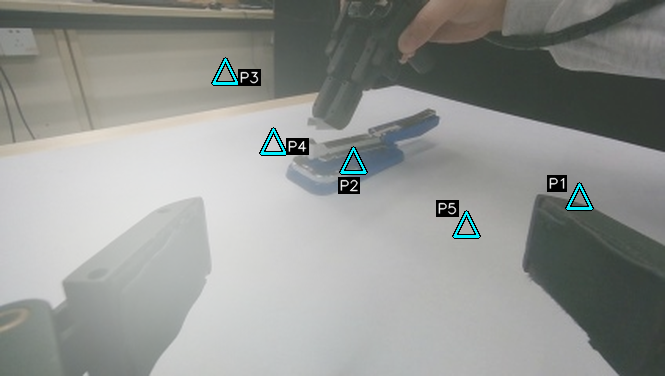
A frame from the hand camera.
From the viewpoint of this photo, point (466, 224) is 27.9cm away.
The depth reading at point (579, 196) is 34.3cm.
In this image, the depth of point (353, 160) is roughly 33.4cm.
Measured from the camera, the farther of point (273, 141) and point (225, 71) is point (225, 71).
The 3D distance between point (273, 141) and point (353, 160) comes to 11.6cm.
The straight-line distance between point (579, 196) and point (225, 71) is 160.3cm.
